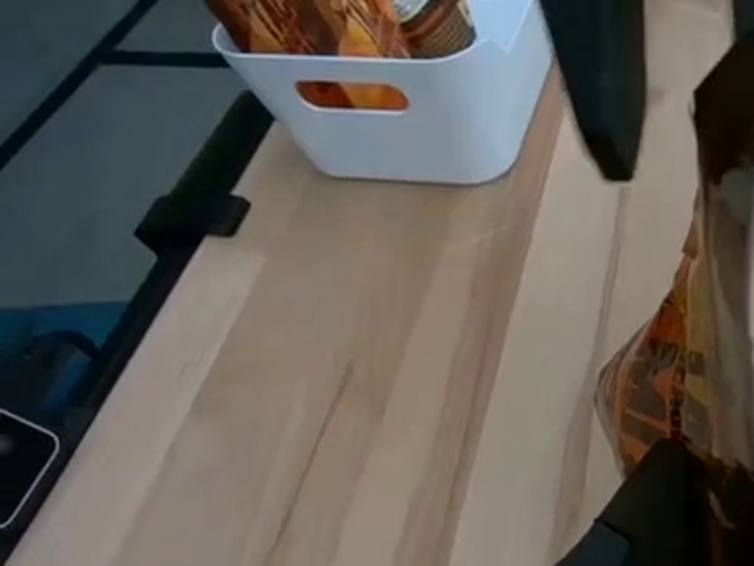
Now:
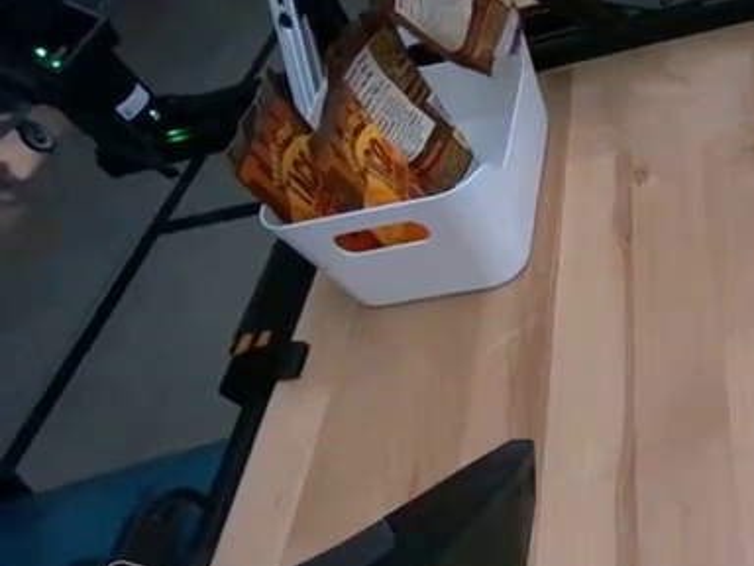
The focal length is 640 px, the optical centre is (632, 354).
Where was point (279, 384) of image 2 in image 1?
[208, 239]
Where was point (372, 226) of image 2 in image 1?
[343, 80]
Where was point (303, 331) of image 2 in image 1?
[246, 186]
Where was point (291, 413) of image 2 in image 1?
[216, 273]
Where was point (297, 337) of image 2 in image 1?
[238, 191]
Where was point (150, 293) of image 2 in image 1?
[80, 127]
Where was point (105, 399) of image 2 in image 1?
[9, 232]
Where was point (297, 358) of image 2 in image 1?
[234, 215]
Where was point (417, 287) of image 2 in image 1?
[385, 164]
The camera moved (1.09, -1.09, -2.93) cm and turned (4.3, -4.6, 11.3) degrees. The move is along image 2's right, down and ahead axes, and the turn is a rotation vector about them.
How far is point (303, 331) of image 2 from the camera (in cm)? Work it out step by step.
Same point in image 1: (246, 186)
Lens distortion: small
Corrected for the turn = (246, 186) rotated by (-4.3, 4.6, -11.3) degrees = (298, 311)
Parallax in y = 311 - 331 = -20 px
Pixels from centre = 311 - 354 = -43 px
Depth = (focal length · move down - pixels from centre · move ahead) / parallax = (640 · (-1.09) - (-43) · (-2.93)) / (-20) = (-697.6 - 125.99) / (-20) = -823.59 / (-20) = 41.2 cm
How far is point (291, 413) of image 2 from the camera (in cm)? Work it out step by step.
Same point in image 1: (216, 273)
Lens distortion: small
Corrected for the turn = (216, 273) rotated by (-4.3, 4.6, -11.3) degrees = (283, 398)
Parallax in y = 398 - 413 = -15 px
Pixels from centre = 398 - 354 = 44 px
Depth = (focal length · move down - pixels from centre · move ahead) / parallax = (640 · (-1.09) - 44 · (-2.93)) / (-15) = (-697.6 - (-128.92)) / (-15) = -568.68 / (-15) = 37.9 cm
